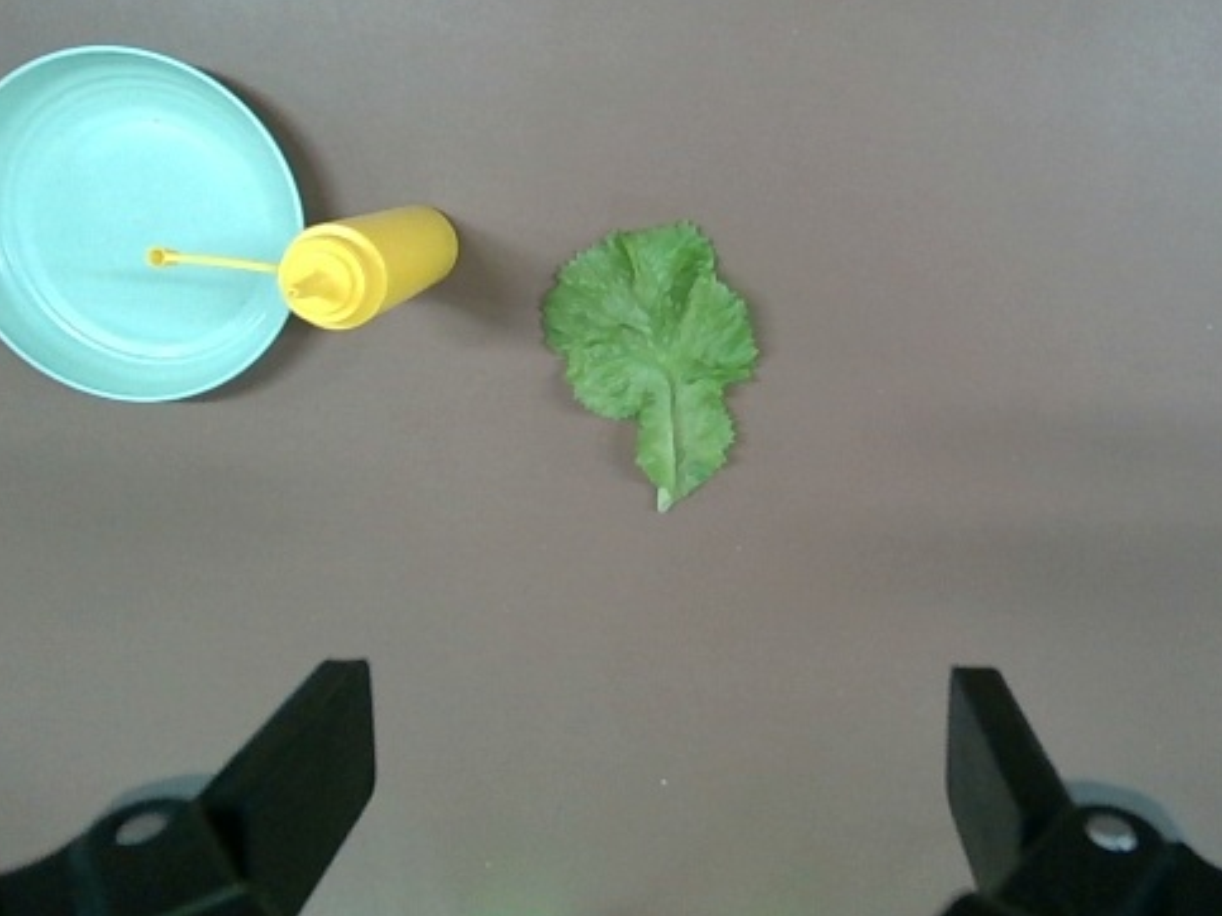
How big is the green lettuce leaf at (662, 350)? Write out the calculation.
Real span ≈ 14.4 cm
Opposite edges: (596, 246), (727, 451)
Span in pixels = √((727 - 596)² + (451 - 246)²) = 243 px
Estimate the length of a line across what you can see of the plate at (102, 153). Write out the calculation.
Real span ≈ 19.8 cm
Opposite edges: (92, 392), (149, 50)
Span in pixels = √((149 - 92)² + (392 - 50)²) = 347 px
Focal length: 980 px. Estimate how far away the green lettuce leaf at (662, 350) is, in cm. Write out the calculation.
Distance = focal length × real span / span in pixels = 980 × 14.4 / 243 = 58.1 cm
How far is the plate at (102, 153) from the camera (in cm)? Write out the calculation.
Distance = focal length × real span / span in pixels = 980 × 19.8 / 347 = 55.9 cm
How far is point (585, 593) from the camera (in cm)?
61.5
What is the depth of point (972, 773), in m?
0.131
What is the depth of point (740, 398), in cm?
59.3
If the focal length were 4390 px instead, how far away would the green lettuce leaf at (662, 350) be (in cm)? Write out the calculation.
Distance = focal length × real span / span in pixels = 4390 × 14.4 / 243 = 260.1 cm
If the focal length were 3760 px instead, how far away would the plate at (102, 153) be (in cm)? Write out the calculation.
Distance = focal length × real span / span in pixels = 3760 × 19.8 / 347 = 214.5 cm
